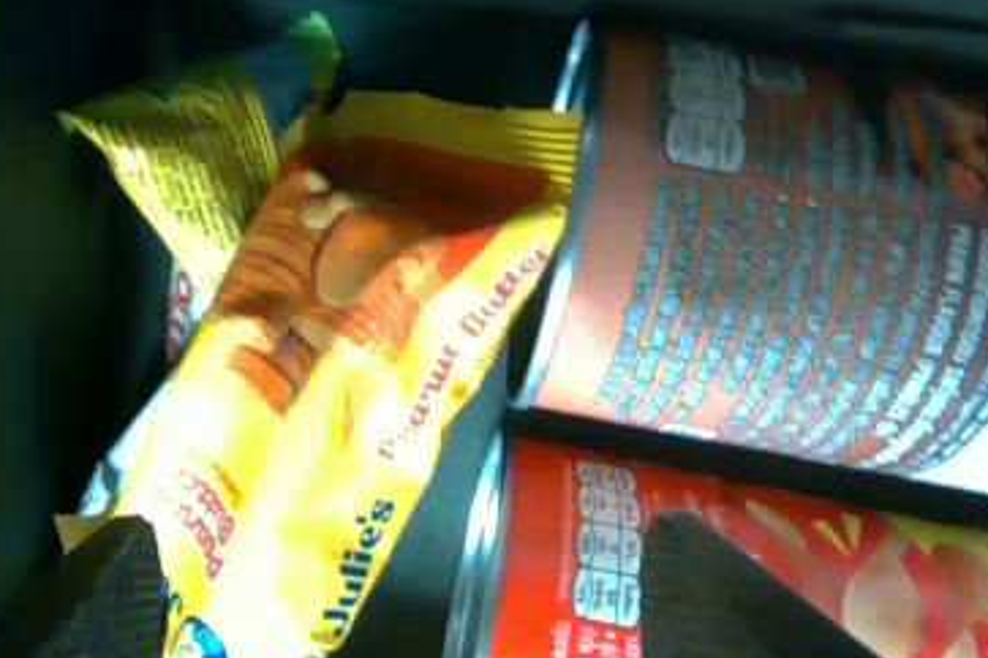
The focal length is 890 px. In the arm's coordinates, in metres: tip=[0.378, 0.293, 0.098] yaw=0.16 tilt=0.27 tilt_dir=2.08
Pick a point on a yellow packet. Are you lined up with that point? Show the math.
Yellow packet: at (401, 243)
Going straight down, the gripper lands at: (416, 432)
Offset right in the image ~ -0.003 m
Offset up in the image ~ 0.029 m
Image right, in the arm's axes = (cos(yaw), sin(yaw)) = (cos(0.16), sin(0.16)) = (0.987, 0.159)
Image up, in the arm's axes = (-sin(yaw), cos(yaw)) = (-0.159, 0.987)
Move = offset right * image right + offset up * image up = -0.003 * (0.987, 0.159) + 0.029 * (-0.159, 0.987) = (-0.008, 0.028) m
Target = tip + move = (0.378, 0.293) + (-0.008, 0.028) = (0.370, 0.321) m
Length of the move = sqrt((-0.008)**2 + 0.028**2) = 0.029 m
Lined up (within 0.02 m)? 0.029 >= 0.02, so no
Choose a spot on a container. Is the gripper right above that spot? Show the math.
Container: at (962, 604)
Going straight down, the gripper lands at: (416, 432)
Offset right in the image ~ 0.089 m
Offset up in the image ~ -0.030 m
Image right, in the arm's axes = (cos(yaw), sin(yaw)) = (cos(0.16), sin(0.16)) = (0.987, 0.159)
Image up, in the arm's axes = (-sin(yaw), cos(yaw)) = (-0.159, 0.987)
Move = offset right * image right + offset up * image up = 0.089 * (0.987, 0.159) + (-0.030) * (-0.159, 0.987) = (0.093, -0.015) m
Target = tip + move = (0.378, 0.293) + (0.093, -0.015) = (0.471, 0.278) m
Length of the move = sqrt(0.093**2 + (-0.015)**2) = 0.094 m
Lined up (within 0.02 m)? 0.094 >= 0.02, so no
